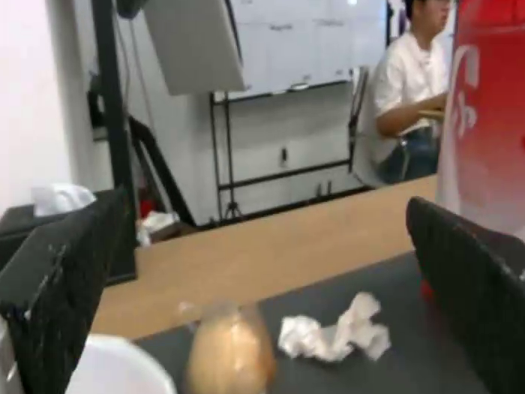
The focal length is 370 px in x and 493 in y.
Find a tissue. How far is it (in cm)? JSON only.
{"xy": [303, 338], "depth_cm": 38.7}
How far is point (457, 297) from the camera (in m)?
0.096
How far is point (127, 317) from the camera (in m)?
0.503
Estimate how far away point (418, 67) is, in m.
2.079
